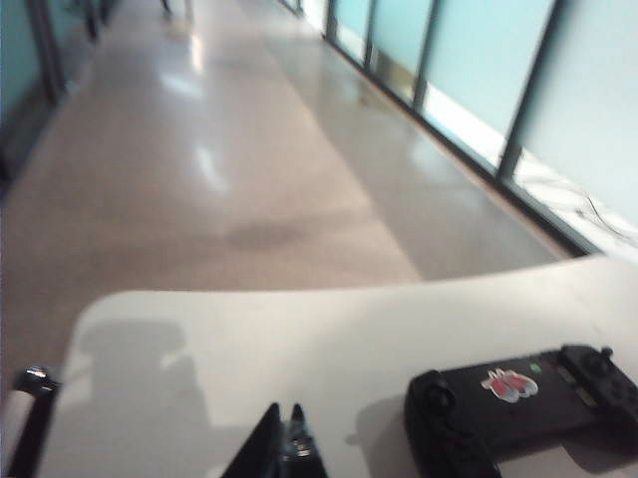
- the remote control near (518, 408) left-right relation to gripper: right
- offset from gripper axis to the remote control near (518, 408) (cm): 17.5 to the right, then 24.4 down
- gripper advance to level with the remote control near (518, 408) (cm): 21.5
